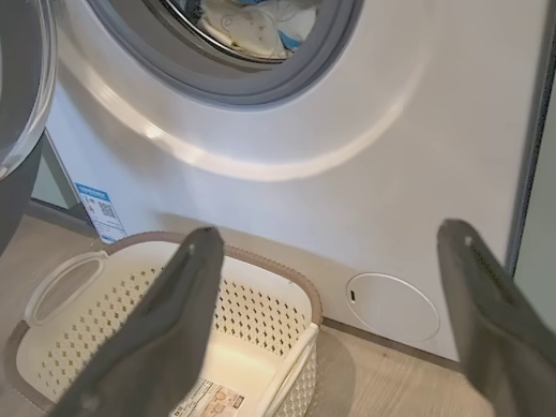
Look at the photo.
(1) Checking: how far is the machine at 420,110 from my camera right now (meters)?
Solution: ~0.395 m
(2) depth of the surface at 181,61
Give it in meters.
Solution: ~0.533 m
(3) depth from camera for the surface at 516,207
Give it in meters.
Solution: ~0.406 m
